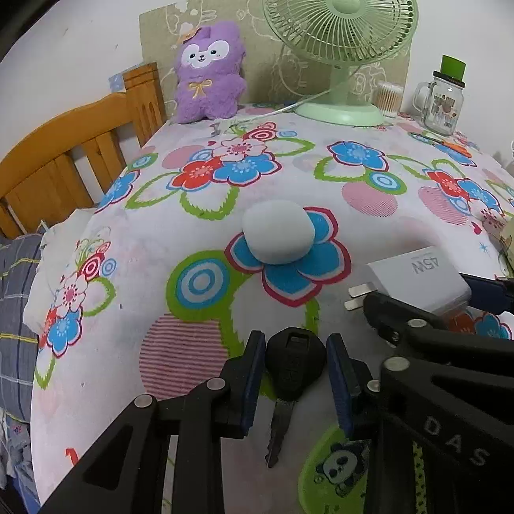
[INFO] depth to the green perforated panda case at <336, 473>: 8 centimetres.
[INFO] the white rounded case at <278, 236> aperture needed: 5 centimetres.
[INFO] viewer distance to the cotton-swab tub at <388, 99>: 38 centimetres.
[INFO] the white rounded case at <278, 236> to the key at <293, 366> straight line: 8 centimetres.
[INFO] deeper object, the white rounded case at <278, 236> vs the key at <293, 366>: The white rounded case.
